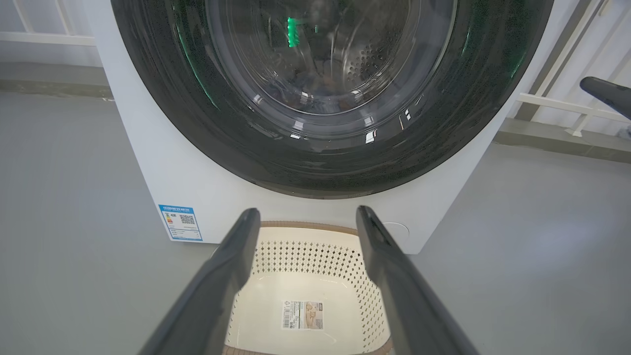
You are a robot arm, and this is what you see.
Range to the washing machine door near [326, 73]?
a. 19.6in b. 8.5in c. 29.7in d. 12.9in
d
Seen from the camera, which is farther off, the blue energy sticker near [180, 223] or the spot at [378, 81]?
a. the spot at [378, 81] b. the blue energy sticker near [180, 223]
b
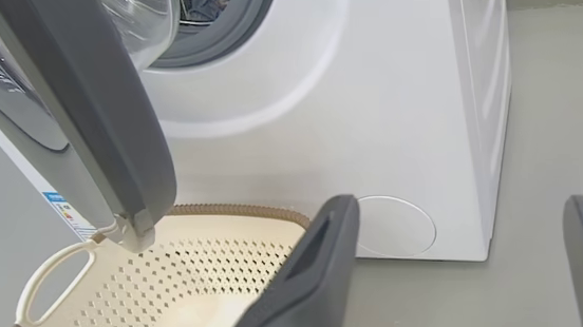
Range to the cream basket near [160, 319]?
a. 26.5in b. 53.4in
a
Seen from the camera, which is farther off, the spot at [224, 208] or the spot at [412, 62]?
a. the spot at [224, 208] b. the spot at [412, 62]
a
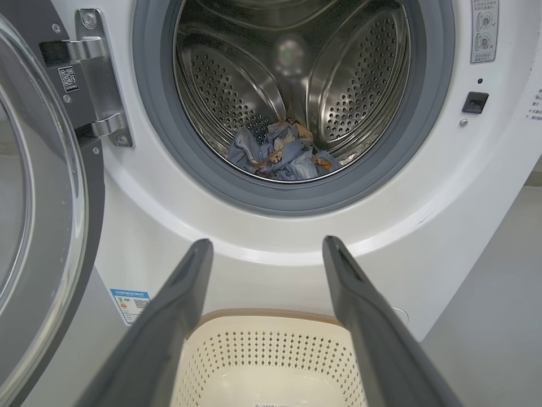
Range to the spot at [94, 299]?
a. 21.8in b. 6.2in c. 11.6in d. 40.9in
a
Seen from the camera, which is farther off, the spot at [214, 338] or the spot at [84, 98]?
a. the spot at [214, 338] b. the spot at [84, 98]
a
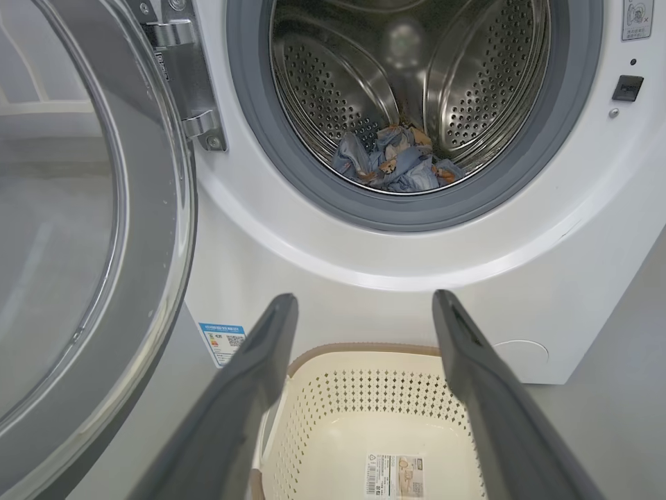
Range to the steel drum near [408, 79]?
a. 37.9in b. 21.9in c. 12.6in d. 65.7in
b
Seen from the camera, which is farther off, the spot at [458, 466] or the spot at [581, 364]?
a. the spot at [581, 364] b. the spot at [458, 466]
a
